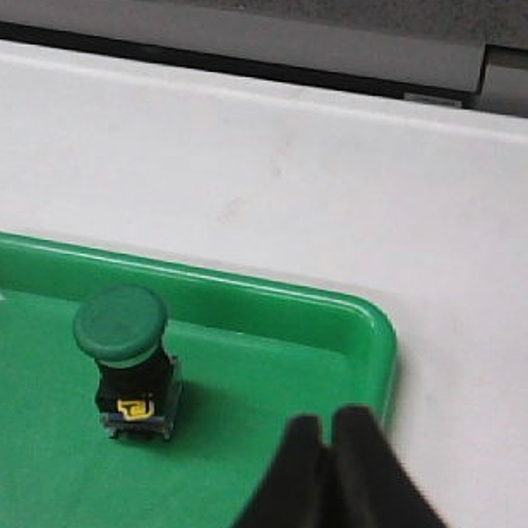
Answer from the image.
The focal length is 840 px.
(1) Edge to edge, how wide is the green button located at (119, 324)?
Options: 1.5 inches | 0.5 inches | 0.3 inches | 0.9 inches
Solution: 1.5 inches
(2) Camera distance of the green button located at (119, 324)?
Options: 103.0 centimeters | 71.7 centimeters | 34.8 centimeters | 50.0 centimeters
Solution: 34.8 centimeters
